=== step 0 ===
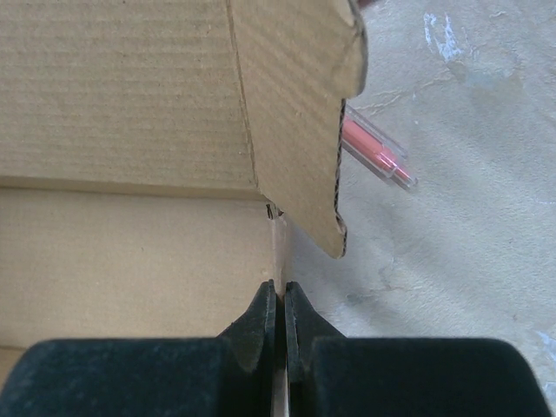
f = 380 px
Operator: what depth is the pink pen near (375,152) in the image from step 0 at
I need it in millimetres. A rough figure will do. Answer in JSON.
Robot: {"estimate_mm": 178}
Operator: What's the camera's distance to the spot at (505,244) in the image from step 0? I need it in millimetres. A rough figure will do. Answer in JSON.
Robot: {"estimate_mm": 169}
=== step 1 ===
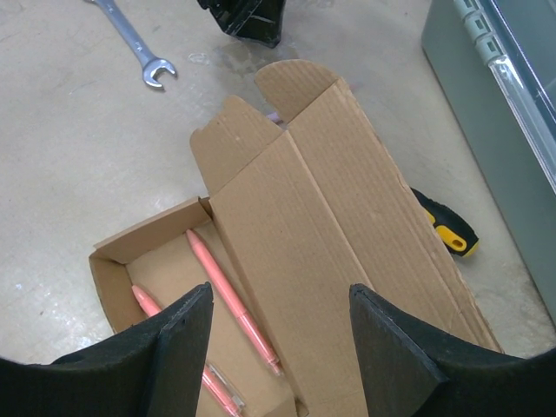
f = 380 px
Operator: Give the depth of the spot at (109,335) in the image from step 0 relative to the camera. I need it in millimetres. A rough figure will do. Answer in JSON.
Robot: {"estimate_mm": 200}
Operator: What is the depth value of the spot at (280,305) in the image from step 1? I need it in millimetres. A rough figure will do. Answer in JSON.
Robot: {"estimate_mm": 265}
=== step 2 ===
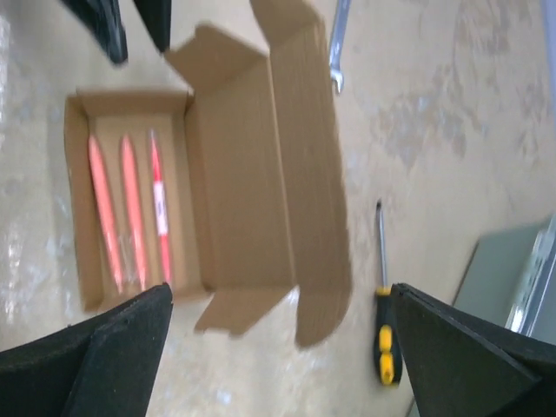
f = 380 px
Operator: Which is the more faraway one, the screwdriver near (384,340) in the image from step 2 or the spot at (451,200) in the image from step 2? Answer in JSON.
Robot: {"estimate": "spot at (451,200) in the image from step 2"}
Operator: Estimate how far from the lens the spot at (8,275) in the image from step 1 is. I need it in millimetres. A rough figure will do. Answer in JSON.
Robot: {"estimate_mm": 342}
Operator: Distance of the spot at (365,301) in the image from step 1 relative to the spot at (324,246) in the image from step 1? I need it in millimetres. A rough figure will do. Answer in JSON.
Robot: {"estimate_mm": 121}
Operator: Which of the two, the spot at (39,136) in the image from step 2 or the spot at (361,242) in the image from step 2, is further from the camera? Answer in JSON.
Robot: {"estimate": "spot at (361,242) in the image from step 2"}
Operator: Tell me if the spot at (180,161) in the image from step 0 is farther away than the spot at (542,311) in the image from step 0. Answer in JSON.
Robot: {"estimate": false}
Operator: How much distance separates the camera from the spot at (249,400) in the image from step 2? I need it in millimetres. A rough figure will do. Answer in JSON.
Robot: {"estimate_mm": 366}
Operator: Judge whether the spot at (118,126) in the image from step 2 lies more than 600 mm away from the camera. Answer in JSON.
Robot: {"estimate": false}
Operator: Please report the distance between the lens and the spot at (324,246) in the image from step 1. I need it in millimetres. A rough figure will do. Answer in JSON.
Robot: {"estimate_mm": 240}
